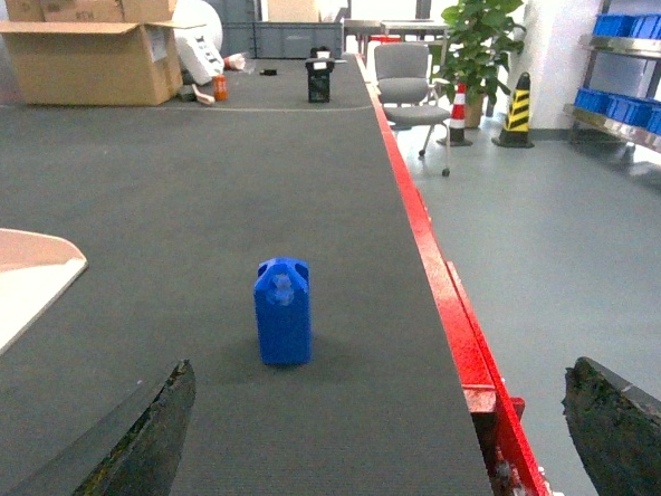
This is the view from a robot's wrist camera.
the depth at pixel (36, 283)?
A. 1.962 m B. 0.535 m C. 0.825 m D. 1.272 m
B
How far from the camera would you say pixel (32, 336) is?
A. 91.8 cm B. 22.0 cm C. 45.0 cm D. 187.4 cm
C
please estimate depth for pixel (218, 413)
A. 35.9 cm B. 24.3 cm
A
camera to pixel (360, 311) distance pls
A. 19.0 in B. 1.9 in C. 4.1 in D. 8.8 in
A
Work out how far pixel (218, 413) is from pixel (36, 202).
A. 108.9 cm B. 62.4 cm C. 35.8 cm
B
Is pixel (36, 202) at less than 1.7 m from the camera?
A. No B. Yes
B
